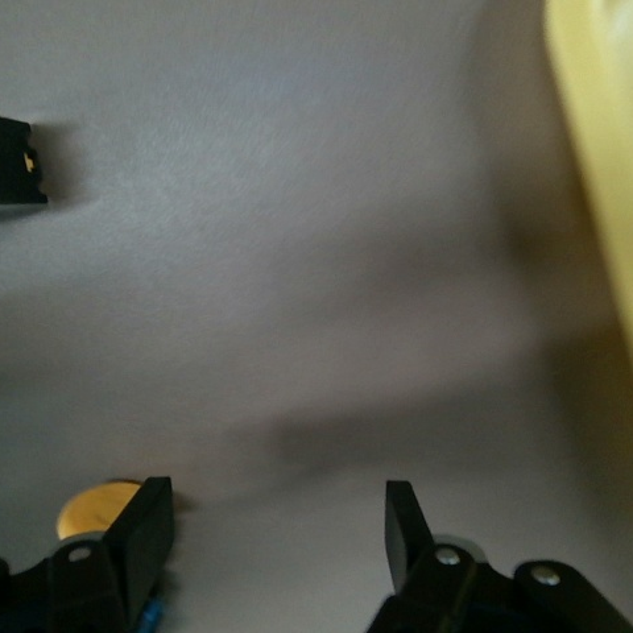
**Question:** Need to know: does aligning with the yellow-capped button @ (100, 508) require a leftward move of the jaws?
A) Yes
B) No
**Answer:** A

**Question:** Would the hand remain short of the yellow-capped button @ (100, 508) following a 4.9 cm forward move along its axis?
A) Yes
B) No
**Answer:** B

